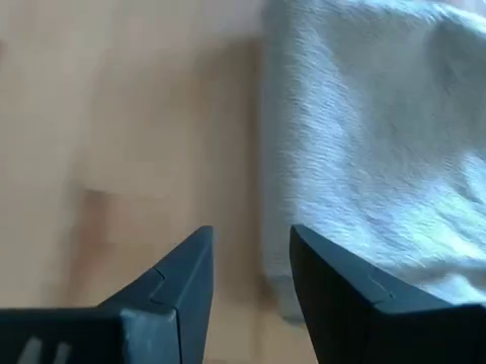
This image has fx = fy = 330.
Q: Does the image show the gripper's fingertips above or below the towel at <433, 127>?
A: below
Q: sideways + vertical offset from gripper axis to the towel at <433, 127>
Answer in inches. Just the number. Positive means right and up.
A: 4.3, 0.8
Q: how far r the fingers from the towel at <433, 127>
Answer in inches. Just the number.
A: 5.7
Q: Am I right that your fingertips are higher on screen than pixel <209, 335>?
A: yes
